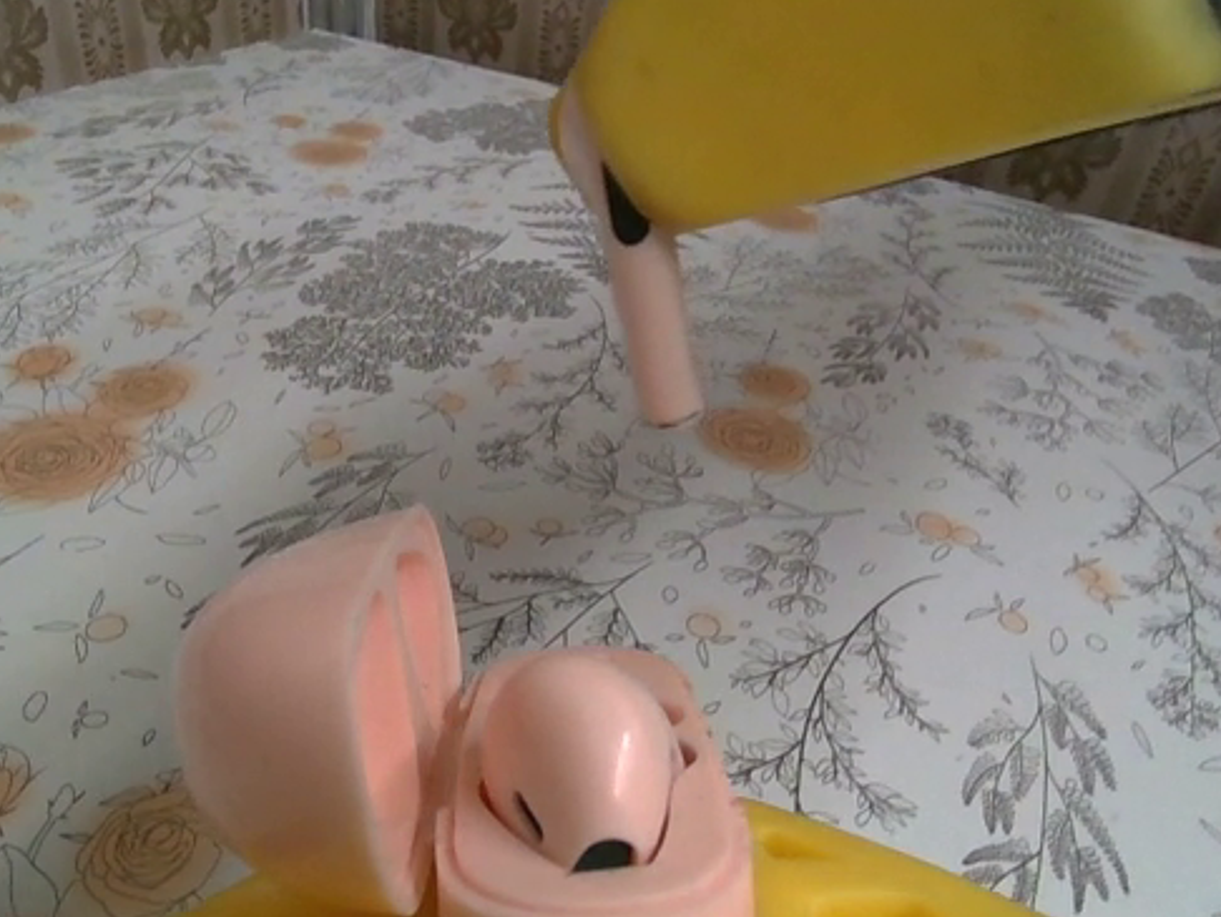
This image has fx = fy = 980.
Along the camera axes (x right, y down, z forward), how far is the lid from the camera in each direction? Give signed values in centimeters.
[-1.4, 1.0, 5.5]
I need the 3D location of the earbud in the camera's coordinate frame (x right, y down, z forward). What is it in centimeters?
[0.0, 1.6, 5.9]
